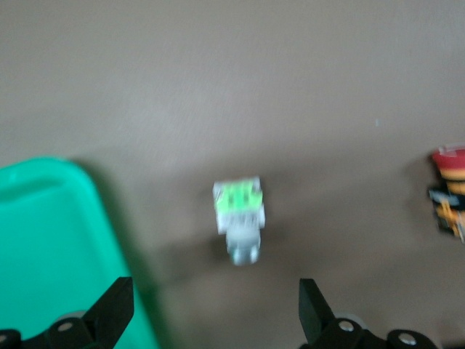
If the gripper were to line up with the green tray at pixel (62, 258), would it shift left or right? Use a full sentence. Relative to the end effector, the green tray falls on the left.
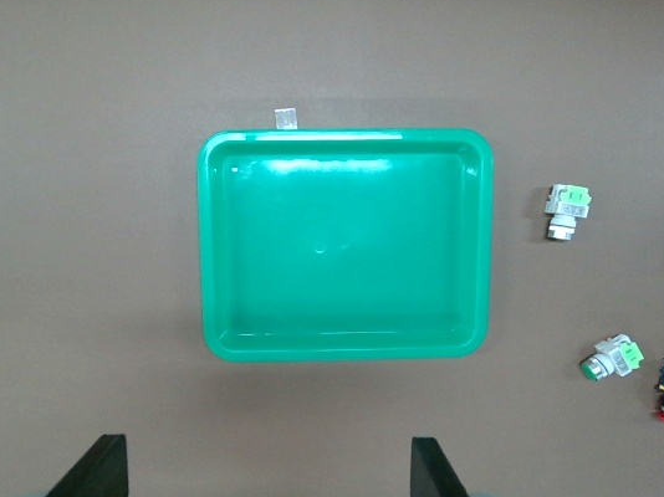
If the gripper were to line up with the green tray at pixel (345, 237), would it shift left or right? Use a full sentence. Relative to the end effector, the green tray falls on the right.
